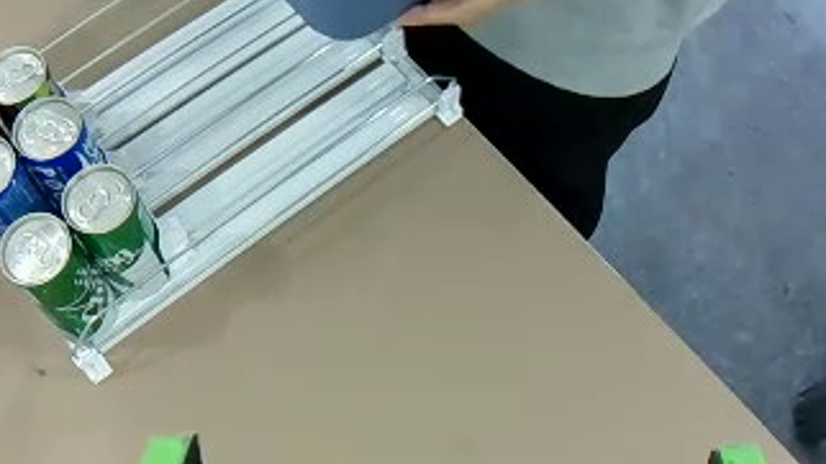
Horizontal centring requires the green-and-white can at (106, 208) to move toward the right.
With the camera unmoved, the horizontal direction the green can at (42, 260) must move in to be centred is right.
